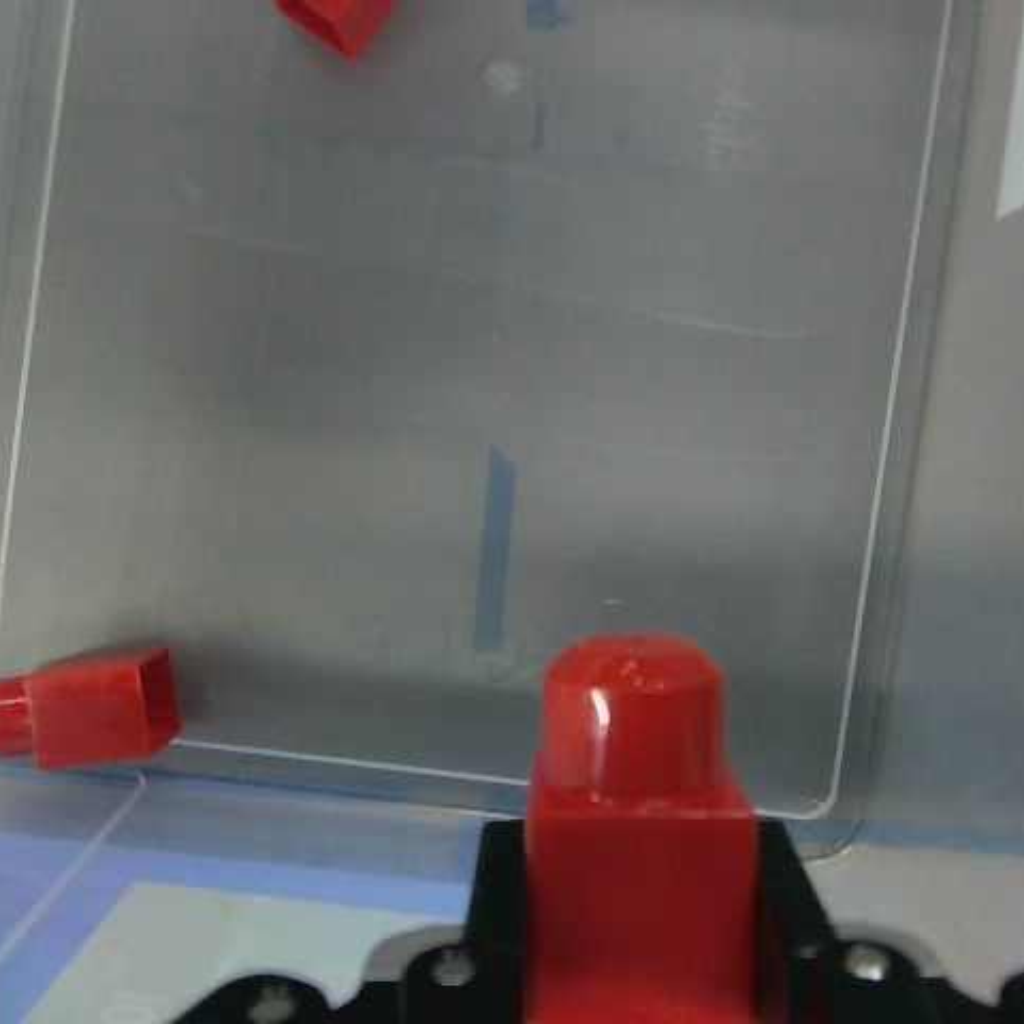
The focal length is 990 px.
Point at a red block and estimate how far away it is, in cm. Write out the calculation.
Position in the image: (88, 709)
Edge pixels: (71, 658), (83, 764)
Apparent size = sqrt((83 - 71)**2 + (764 - 658)**2) = 107 px
Real size ~ 3.4 cm
Depth = focal length * real size / apparent size = 990 * 3.4 / 107 = 31.5 cm
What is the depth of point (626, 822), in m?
0.14
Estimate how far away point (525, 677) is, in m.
0.36
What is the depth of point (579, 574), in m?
0.36
